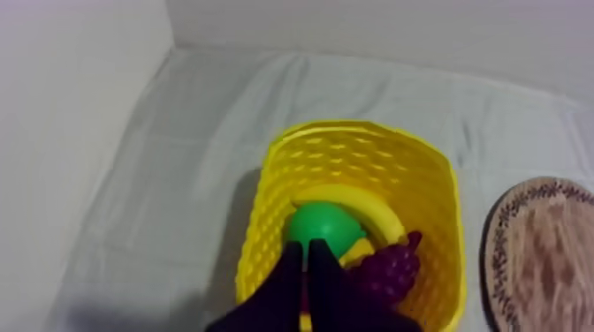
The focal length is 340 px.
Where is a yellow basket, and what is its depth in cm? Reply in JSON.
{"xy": [363, 154], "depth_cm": 37.8}
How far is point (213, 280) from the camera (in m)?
0.364
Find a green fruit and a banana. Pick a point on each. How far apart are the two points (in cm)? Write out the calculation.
Green fruit: pixel (320, 222), depth: about 35.1 cm
Banana: pixel (380, 221), depth: about 36.8 cm
Difference in the image plane: about 6.8 cm
Depth difference = 36.8 - 35.1 = 1.7 cm
Distance = sqrt(difference in the image plane^2 + depth difference^2) = sqrt(6.8^2 + 1.7^2) = 7.0 cm
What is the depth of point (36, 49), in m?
0.288
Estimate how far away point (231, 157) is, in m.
0.464
